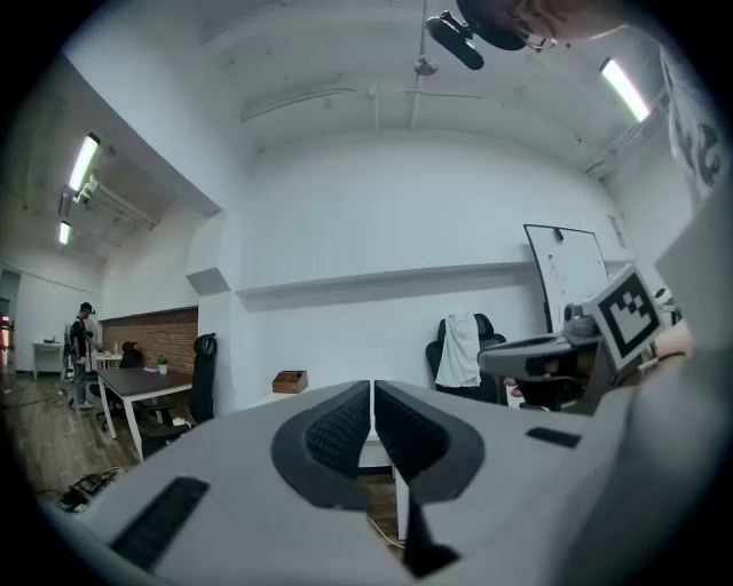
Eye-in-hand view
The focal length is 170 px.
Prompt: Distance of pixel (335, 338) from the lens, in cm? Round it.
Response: 117

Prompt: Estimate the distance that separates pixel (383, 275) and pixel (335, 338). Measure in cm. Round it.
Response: 55

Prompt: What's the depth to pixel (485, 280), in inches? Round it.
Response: 47

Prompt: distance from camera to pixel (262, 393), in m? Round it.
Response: 1.11

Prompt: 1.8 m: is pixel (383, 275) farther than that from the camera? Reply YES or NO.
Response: NO

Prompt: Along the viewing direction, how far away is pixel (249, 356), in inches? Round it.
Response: 45

